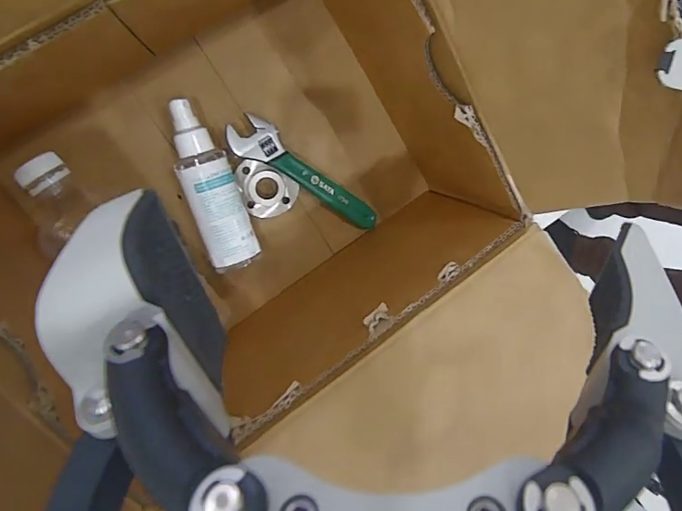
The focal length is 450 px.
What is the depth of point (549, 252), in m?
0.304
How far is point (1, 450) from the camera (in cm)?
18.2
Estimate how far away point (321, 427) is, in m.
0.262
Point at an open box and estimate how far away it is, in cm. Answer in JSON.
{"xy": [393, 18], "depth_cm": 28.8}
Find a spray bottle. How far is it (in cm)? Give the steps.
Pixel: (212, 205)
Edges: (175, 98), (242, 266)
Size in the image = sqrt((242 - 175)^2 + (266 - 98)^2) = 181 px
Physical size ≈ 13.8 cm
Depth = focal length * physical size / size in the image = 450 * 13.8 / 181 = 34.3 cm
